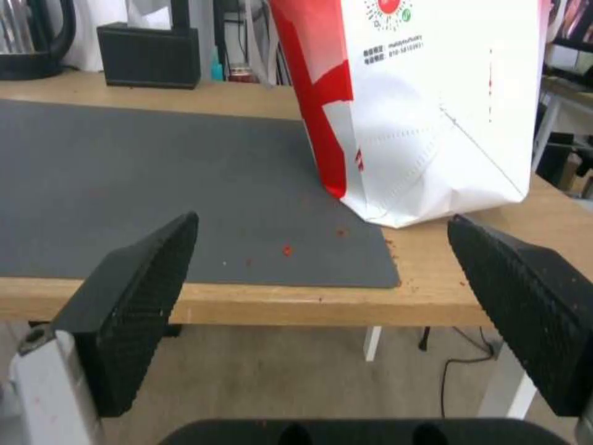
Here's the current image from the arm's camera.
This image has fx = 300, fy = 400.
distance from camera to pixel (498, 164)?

The camera is 31.5 cm from pixel (498, 164).

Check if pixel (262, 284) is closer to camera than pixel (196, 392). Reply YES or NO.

YES.

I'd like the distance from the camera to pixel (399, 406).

Around 112.9 cm.

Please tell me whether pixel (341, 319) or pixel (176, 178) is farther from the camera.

Pixel (176, 178), it's more distant.

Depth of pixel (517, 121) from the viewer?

Its depth is about 29.9 cm.

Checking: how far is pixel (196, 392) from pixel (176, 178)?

That's roughly 82.3 cm.

